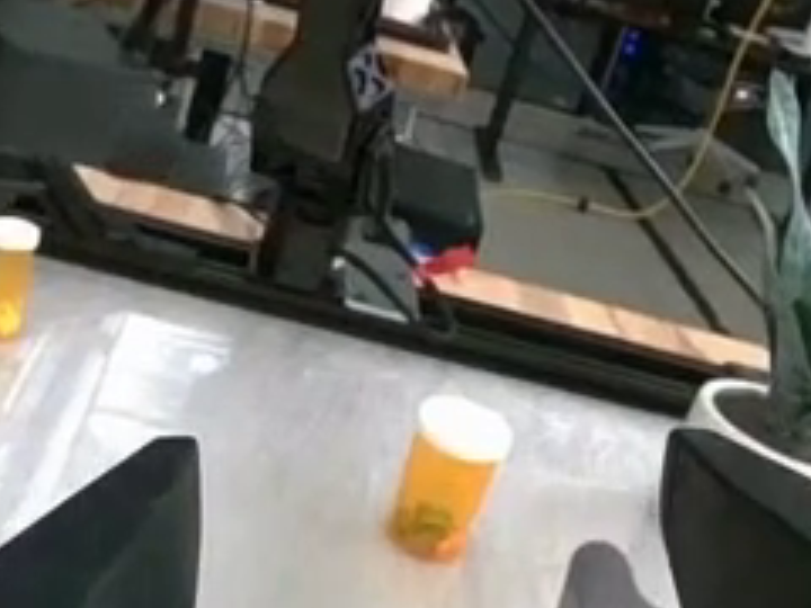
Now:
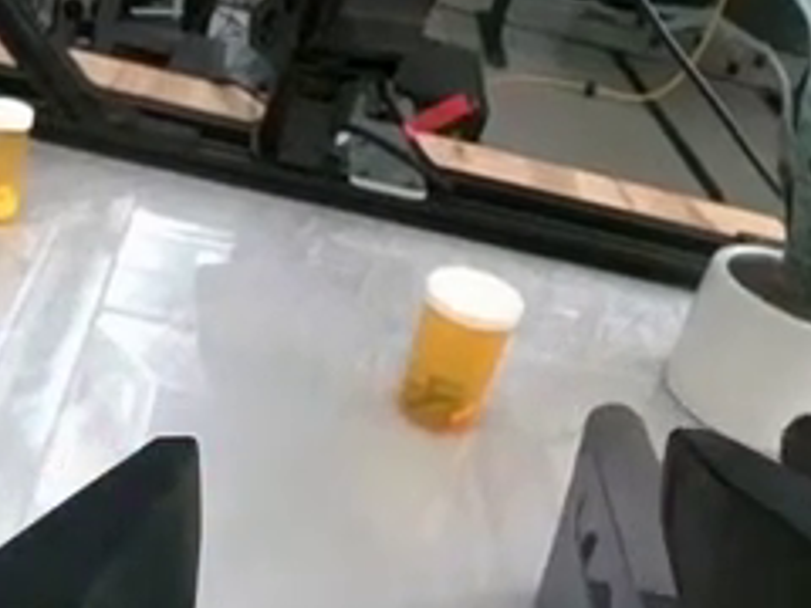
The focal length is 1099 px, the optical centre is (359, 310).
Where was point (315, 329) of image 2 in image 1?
[307, 452]
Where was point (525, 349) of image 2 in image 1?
[514, 478]
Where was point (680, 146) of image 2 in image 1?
[675, 266]
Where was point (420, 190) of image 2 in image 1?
[414, 315]
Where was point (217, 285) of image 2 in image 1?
[210, 405]
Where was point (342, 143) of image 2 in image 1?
[339, 267]
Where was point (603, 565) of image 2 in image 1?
out of view
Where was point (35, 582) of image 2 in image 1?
on the gripper
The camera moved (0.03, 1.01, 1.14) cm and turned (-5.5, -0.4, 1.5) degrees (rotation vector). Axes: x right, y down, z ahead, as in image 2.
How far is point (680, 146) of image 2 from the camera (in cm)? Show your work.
Same point in image 1: (675, 266)
Lens distortion: small
Corrected for the turn = (675, 266) rotated by (5.5, 0.4, -1.5) degrees = (684, 151)
Shift in y = 151 - 146 = 5 px, too small to triangulate
Estimated depth ~ 388.9 cm
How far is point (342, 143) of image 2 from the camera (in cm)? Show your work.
Same point in image 1: (339, 267)
Lens distortion: small
Corrected for the turn = (339, 267) rotated by (5.5, 0.4, -1.5) degrees = (344, 161)
Shift in y = 161 - 143 = 18 px
Pixels from centre = 161 - 310 = -149 px
Depth = (focal length * move down - pixels from centre * move ahead) / shift = (1099 * 1.01 - (-149) * 1.14) / 18 = (1109.99 - (-169.86)) / 18 = 1279.85 / 18 = 71.1 cm
